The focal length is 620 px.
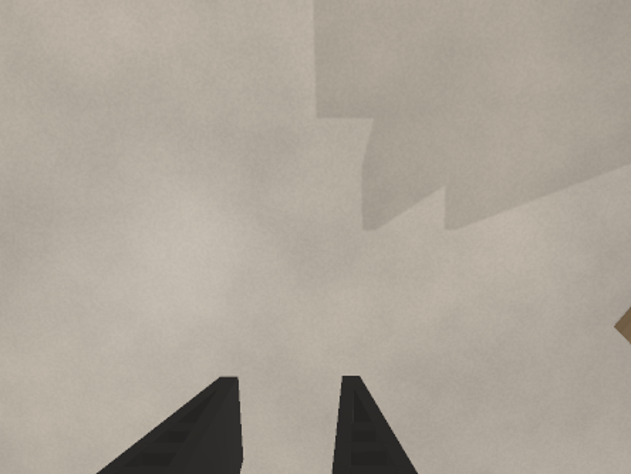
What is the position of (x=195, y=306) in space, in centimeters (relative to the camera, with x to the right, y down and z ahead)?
(-3.2, 1.9, 17.1)

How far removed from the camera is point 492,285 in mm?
164

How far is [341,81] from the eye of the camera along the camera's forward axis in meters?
0.15

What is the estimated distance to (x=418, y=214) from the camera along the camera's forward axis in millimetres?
160

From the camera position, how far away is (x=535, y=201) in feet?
0.52

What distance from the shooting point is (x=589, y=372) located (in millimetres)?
169

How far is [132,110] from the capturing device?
158 mm

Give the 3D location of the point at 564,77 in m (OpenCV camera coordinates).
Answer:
(0.061, -0.039, 0.149)

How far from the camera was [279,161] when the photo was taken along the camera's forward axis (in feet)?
0.52

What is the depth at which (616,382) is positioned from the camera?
0.17 m

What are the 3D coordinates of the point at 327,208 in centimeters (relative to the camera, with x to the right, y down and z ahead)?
(0.3, -0.7, 16.1)

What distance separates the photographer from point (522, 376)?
6.72 inches
